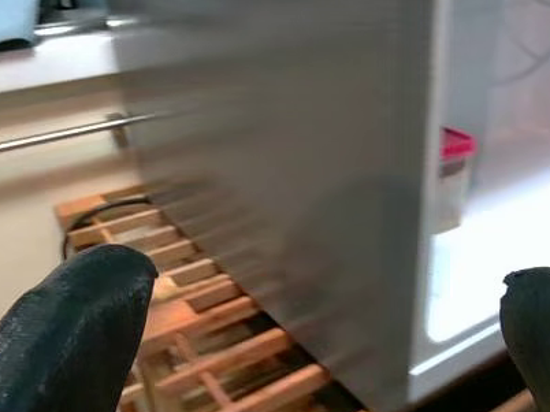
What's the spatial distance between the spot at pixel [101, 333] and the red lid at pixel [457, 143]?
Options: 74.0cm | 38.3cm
38.3cm
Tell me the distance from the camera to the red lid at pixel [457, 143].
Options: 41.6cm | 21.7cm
41.6cm
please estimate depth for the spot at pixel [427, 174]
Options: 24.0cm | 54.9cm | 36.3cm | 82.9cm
24.0cm
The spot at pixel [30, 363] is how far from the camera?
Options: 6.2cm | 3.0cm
6.2cm
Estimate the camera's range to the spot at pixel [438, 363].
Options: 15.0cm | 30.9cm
30.9cm
